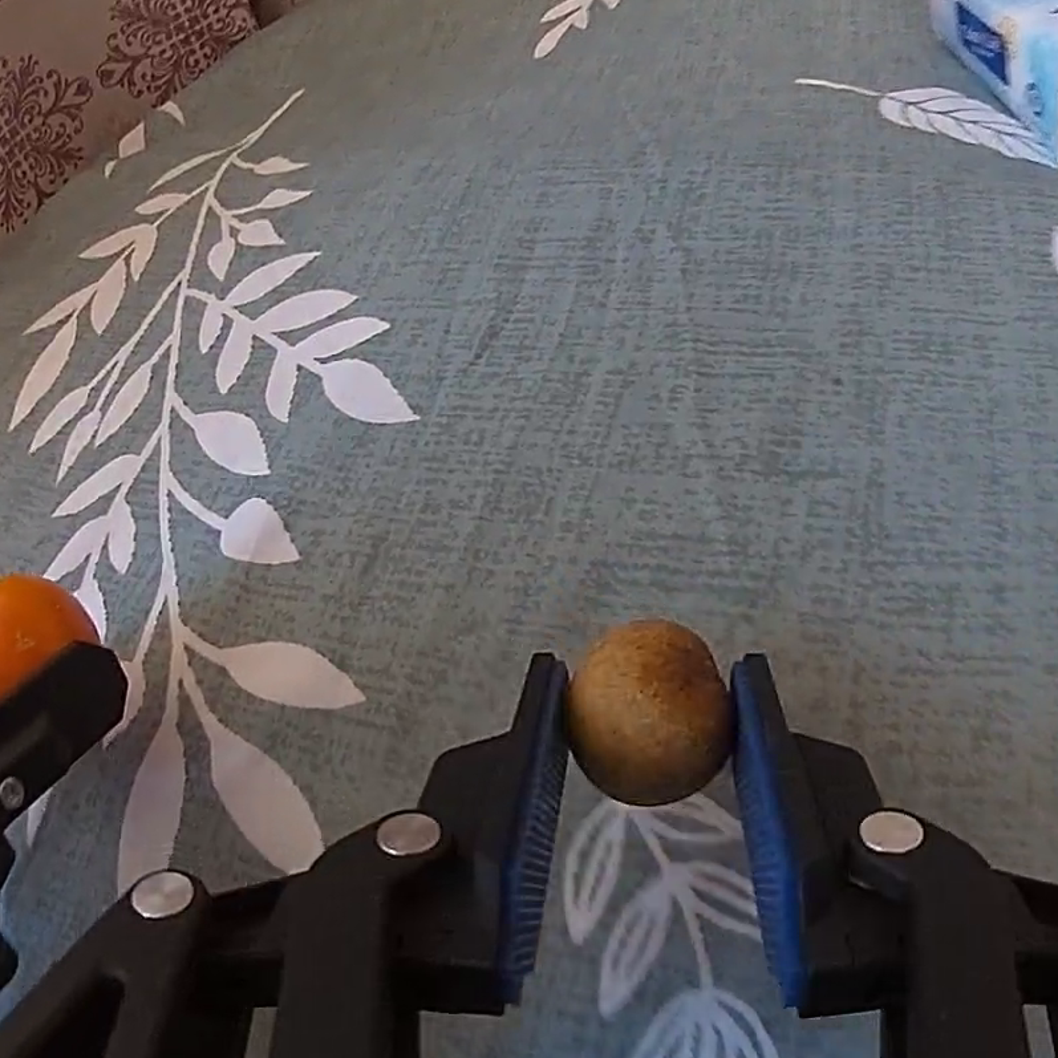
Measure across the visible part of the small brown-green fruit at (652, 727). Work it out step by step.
True size ≈ 2.6 cm
Endpoints: (619, 627), (676, 800)
Apparent size = √((676 - 619)² + (800 - 627)²) = 182 px
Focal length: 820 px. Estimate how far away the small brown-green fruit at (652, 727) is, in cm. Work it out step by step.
Distance = focal length × true size / apparent size = 820 × 2.6 / 182 = 11.7 cm
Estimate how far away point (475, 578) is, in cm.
17.6
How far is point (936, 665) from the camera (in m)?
0.15
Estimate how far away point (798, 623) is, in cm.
15.8
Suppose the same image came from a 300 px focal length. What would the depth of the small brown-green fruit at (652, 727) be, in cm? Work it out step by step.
Distance = focal length × true size / apparent size = 300 × 2.6 / 182 = 4.3 cm
